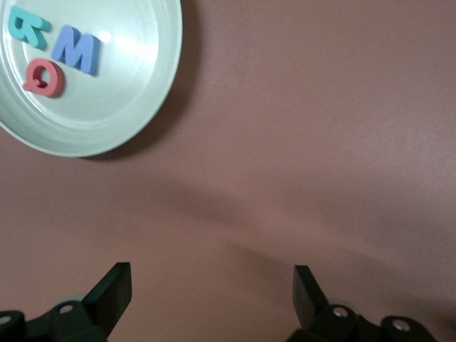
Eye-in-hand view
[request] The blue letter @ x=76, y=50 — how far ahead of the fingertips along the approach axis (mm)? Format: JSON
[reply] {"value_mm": 82}
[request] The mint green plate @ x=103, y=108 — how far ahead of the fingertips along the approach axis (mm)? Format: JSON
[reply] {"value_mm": 88}
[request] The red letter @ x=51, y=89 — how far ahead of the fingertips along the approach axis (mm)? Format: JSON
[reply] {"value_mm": 89}
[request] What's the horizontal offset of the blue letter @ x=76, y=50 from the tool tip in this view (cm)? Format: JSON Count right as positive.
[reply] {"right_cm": -12.0}
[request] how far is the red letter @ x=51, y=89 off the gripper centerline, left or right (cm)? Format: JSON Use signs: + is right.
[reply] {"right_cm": -14.8}
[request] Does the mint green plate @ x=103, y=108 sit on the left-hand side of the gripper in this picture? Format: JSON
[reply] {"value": true}
